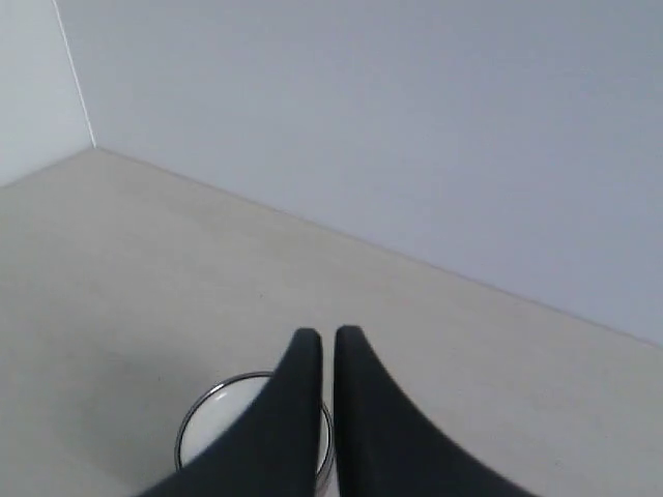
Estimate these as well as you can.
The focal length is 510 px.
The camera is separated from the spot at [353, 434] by 3.0 inches.
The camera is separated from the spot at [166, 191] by 39.3 inches.
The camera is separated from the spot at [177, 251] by 32.8 inches.
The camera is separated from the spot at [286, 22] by 27.3 inches.
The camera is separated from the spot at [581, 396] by 24.0 inches.
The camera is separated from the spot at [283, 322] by 27.7 inches.
